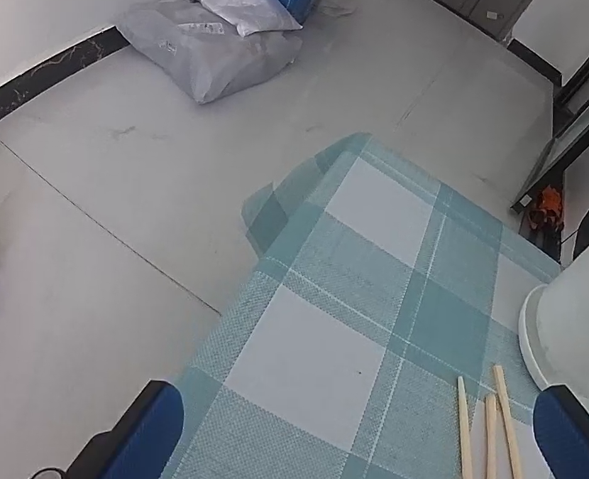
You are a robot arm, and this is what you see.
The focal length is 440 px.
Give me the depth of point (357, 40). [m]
1.412
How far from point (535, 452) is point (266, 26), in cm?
104.8
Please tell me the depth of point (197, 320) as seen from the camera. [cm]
67.0
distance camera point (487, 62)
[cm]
178.1
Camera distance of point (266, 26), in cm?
100.3
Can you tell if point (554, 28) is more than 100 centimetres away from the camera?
yes
